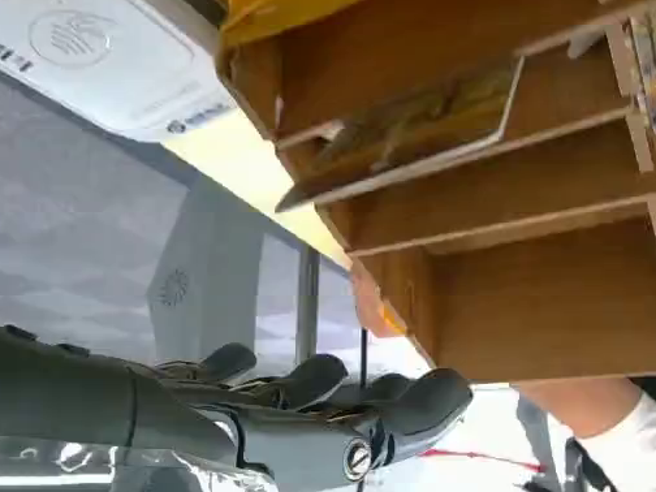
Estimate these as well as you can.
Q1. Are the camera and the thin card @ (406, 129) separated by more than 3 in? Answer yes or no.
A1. yes

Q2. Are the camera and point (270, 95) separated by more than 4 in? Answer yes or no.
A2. yes

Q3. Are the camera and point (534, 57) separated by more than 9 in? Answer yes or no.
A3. no

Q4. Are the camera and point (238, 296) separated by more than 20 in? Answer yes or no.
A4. yes

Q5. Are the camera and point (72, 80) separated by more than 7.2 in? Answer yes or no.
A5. yes

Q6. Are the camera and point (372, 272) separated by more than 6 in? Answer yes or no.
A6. yes

